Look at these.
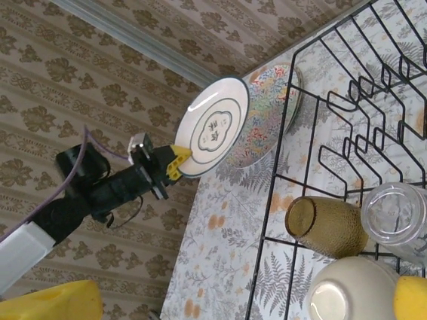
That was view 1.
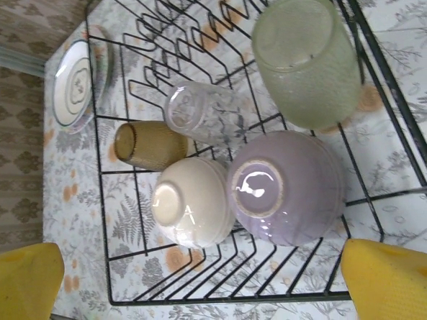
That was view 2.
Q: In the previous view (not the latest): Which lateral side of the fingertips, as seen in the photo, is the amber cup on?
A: right
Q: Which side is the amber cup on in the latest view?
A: left
